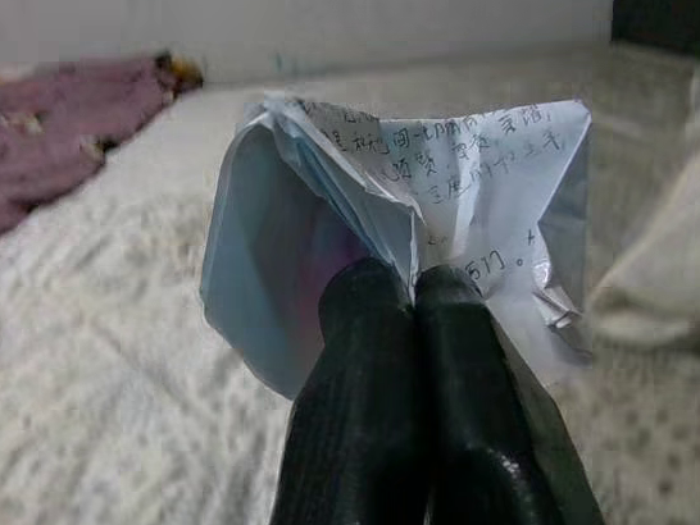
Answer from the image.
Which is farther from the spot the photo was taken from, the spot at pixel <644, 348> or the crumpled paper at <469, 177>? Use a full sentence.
Between the spot at pixel <644, 348> and the crumpled paper at <469, 177>, the one lying at greater depth is the spot at pixel <644, 348>.

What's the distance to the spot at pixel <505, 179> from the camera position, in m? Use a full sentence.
Seen from the camera, the spot at pixel <505, 179> lies at a depth of 0.129 m.

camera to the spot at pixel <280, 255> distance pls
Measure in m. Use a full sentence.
The distance from the camera to the spot at pixel <280, 255> is 0.107 m.

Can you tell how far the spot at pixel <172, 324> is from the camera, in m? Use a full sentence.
The spot at pixel <172, 324> has a depth from the camera of 0.402 m.

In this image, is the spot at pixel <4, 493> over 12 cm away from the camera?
Yes

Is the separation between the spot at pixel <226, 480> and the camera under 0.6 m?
Yes

